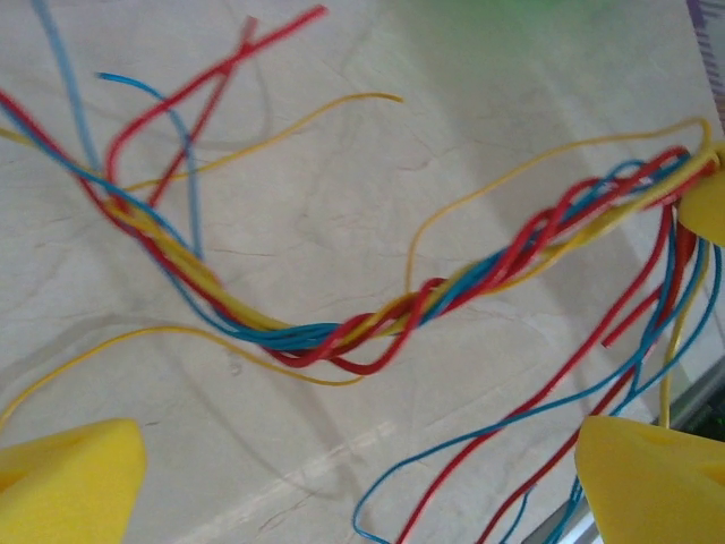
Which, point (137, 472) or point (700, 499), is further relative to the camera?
point (137, 472)

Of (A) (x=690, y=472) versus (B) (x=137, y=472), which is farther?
(B) (x=137, y=472)

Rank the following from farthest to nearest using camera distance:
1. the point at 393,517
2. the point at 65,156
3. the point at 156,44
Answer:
the point at 393,517
the point at 156,44
the point at 65,156

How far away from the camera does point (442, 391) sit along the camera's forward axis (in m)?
0.251

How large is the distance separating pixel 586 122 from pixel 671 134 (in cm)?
14.2

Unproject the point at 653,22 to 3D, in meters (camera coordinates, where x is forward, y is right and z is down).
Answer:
(0.446, 0.301, -0.254)

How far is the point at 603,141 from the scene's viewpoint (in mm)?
370

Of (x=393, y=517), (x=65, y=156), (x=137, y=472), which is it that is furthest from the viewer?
(x=393, y=517)

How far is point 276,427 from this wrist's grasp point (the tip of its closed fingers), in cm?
12.0

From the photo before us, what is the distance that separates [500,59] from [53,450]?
1.116 feet

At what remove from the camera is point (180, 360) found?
18.6 centimetres

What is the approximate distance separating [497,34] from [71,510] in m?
0.358

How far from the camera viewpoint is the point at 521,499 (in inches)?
10.65

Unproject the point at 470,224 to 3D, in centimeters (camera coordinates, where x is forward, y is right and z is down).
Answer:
(28.0, 7.2, -3.0)

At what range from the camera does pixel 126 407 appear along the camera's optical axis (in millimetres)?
174

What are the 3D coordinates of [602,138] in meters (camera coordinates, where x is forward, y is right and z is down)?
(0.369, 0.206, -0.113)

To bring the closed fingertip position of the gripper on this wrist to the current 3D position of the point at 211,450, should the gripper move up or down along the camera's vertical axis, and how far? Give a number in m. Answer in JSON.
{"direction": "down", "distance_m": 0.040}

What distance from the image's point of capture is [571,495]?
29.3 centimetres

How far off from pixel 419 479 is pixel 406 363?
2.44 inches

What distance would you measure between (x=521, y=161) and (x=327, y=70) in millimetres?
153

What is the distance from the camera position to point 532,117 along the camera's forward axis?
0.326 m

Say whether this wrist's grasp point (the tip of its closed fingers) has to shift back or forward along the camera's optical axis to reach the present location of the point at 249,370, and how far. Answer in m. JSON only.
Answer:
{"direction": "forward", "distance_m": 0.107}

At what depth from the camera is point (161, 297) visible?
7.29 inches

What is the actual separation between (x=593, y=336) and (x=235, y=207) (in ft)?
0.866

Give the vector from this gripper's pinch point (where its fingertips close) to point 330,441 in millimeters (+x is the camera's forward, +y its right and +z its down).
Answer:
(121, -13, 46)

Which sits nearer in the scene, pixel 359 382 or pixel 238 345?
pixel 238 345

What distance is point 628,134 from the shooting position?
392mm
